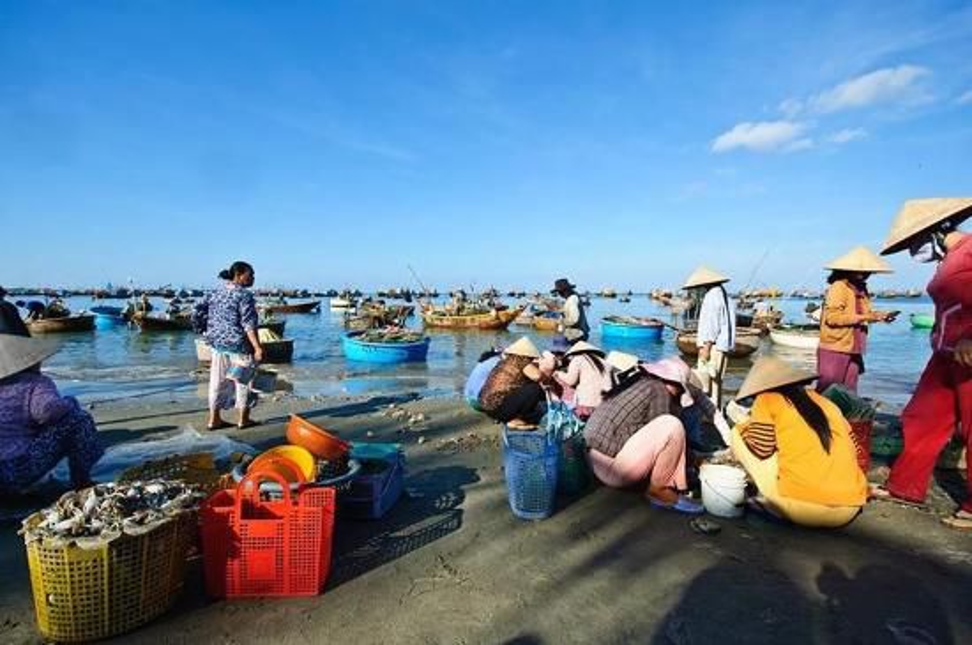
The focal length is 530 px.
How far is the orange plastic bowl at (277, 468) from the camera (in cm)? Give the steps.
Endpoints: (246, 470), (305, 477)
Physical size ≈ 35.7 cm
Size in pixels = √((305 - 246)² + (477 - 470)²) = 59 px
Distance = focal length · physical size / size in pixels = 530 · 35.7 / 59 = 320.7 cm
